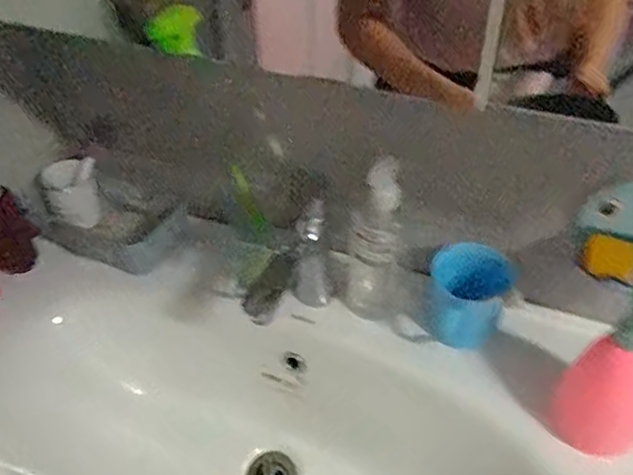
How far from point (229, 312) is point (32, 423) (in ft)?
0.90

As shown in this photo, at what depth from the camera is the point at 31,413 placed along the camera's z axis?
773mm

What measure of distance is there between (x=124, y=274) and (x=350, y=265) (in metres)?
0.29

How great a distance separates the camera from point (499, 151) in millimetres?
681

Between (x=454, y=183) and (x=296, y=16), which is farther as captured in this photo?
(x=296, y=16)

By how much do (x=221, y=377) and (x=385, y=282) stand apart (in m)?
0.25

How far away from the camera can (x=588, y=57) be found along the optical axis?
1.02 m

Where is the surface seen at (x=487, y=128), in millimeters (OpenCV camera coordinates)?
(180, -114, 662)

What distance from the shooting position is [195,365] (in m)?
0.81

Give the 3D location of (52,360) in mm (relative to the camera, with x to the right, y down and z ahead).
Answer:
(-323, 151, 774)

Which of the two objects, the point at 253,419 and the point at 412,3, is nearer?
the point at 253,419

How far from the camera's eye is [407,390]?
28.53 inches

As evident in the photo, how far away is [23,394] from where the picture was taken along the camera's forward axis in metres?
0.77

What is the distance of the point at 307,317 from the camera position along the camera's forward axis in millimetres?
744

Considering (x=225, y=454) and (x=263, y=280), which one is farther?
(x=225, y=454)

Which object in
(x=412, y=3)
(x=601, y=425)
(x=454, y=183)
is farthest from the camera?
(x=412, y=3)

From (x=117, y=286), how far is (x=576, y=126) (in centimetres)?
57.4

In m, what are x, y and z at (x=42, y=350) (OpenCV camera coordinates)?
(-0.334, 0.138, 0.770)

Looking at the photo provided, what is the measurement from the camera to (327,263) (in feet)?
2.32

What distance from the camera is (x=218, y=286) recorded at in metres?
0.78

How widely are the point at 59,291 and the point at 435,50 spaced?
2.097 feet

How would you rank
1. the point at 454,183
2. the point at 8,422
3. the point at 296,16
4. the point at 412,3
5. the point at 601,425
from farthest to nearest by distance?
the point at 296,16 > the point at 412,3 > the point at 8,422 > the point at 454,183 > the point at 601,425

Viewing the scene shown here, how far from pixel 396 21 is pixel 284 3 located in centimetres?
49.6
